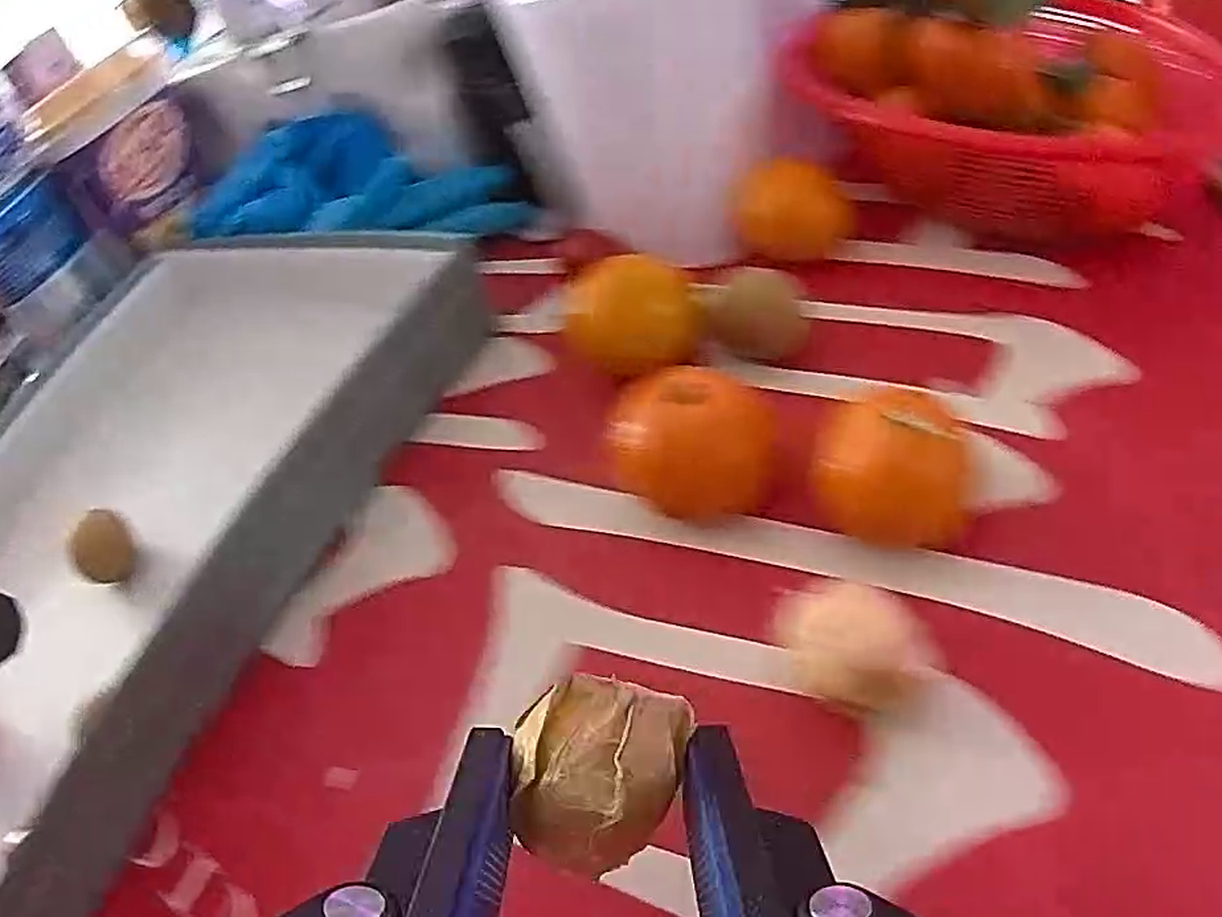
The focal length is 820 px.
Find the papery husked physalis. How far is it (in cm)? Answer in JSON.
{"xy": [598, 773], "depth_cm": 10.5}
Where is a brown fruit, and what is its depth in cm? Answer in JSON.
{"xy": [103, 548], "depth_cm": 23.0}
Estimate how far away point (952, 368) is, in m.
0.202
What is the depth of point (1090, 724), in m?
0.138
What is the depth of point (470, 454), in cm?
23.5
